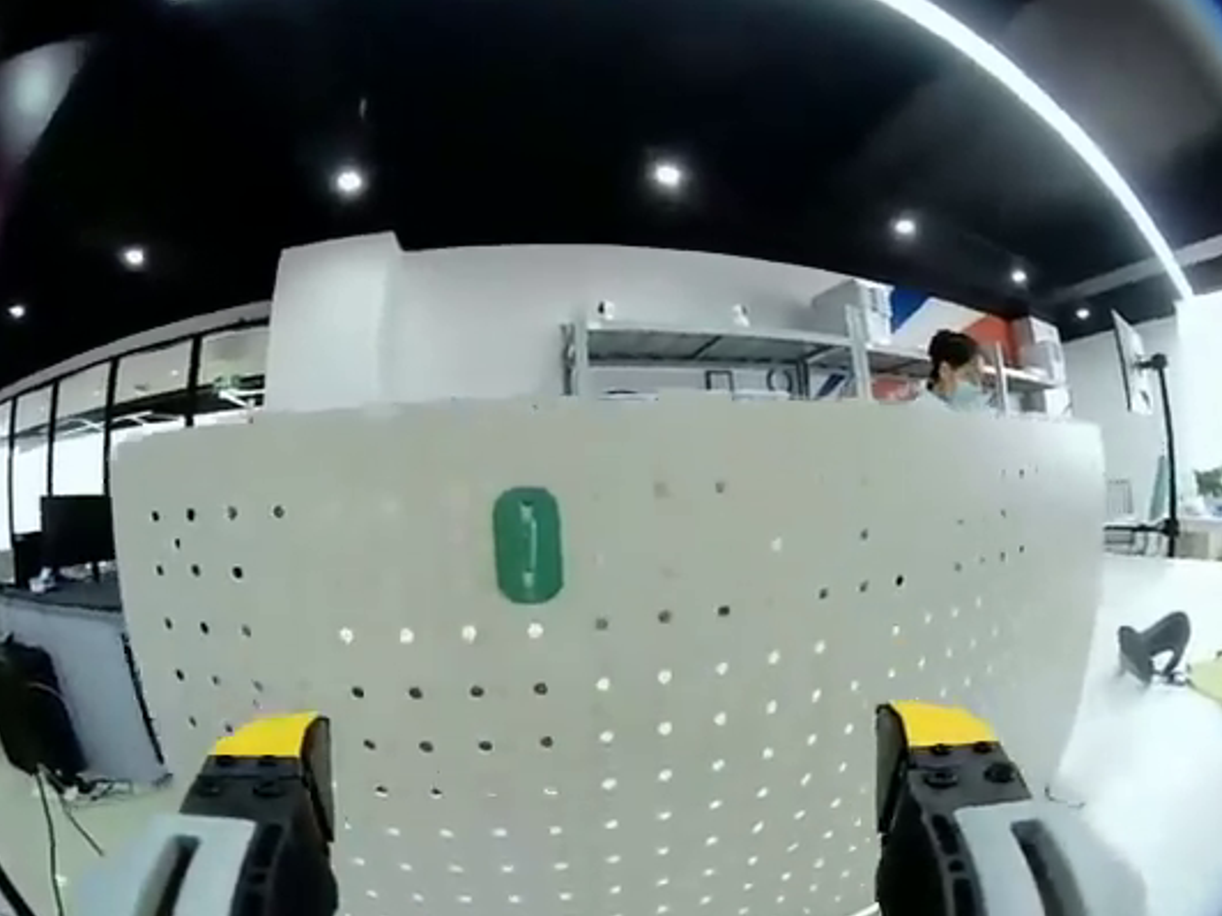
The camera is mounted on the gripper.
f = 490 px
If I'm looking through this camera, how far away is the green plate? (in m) It's roughly 0.183 m from the lens.
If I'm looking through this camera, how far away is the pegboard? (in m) It's roughly 0.188 m from the lens.
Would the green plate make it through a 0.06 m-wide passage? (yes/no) yes
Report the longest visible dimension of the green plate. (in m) Roughly 0.045 m.
